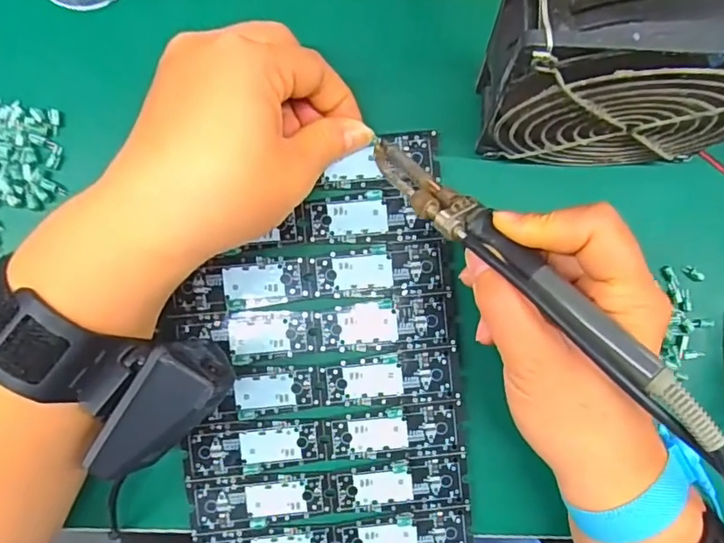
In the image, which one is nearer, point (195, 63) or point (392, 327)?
point (195, 63)

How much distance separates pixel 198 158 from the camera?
0.737 feet

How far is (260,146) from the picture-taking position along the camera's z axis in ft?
0.764

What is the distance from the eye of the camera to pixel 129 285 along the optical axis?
0.736ft

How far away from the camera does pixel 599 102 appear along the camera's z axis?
0.199 meters

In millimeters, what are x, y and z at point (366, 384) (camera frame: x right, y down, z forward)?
(3, 61, 280)

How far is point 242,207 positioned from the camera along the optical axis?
0.238m

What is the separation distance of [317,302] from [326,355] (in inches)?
1.11

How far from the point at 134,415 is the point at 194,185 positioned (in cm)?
9.8

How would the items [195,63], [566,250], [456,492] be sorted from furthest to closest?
[456,492] > [195,63] > [566,250]

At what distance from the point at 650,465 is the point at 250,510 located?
0.201 meters

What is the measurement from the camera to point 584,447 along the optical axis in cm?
20.5

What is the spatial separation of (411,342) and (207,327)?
0.352ft

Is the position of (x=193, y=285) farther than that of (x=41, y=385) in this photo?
Yes

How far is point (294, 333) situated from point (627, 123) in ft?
0.622

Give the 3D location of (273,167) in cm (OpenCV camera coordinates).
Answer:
(-3.7, -4.3, 24.0)

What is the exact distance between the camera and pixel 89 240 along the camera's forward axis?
0.734 feet

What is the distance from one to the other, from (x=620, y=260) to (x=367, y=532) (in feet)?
0.635

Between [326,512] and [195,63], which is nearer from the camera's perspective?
[195,63]

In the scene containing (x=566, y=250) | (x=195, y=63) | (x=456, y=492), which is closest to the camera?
(x=566, y=250)

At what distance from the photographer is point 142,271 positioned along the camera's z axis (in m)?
0.225

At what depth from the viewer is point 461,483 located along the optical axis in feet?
0.894

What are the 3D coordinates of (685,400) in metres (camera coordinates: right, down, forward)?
(0.117, 0.047, 0.174)
